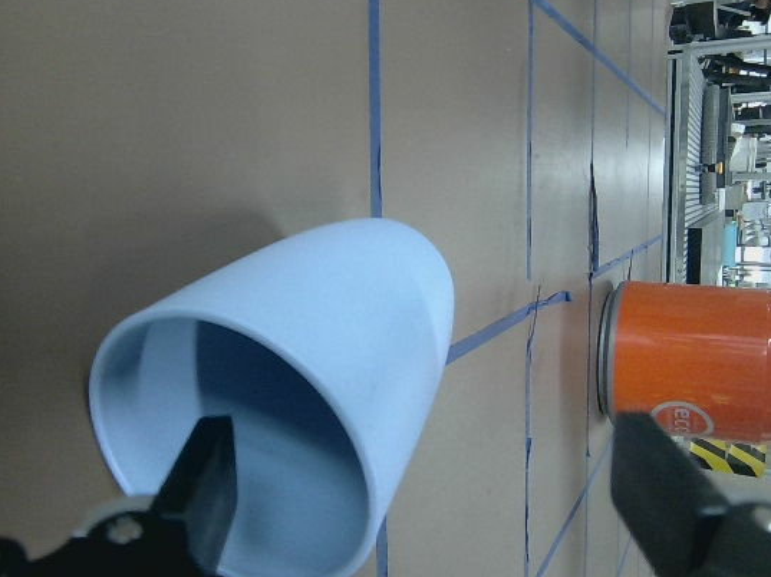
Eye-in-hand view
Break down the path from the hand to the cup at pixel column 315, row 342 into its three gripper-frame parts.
Left 2.5 centimeters, up 2.4 centimeters and back 0.9 centimeters.
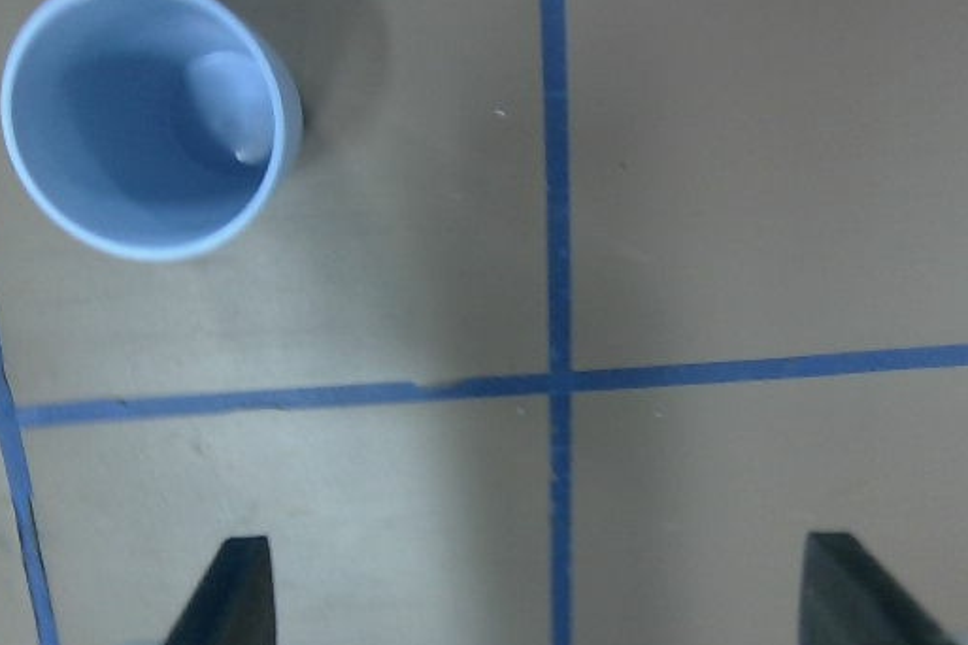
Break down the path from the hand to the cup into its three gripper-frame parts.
Left 13.7 centimeters, up 8.5 centimeters and forward 19.2 centimeters.
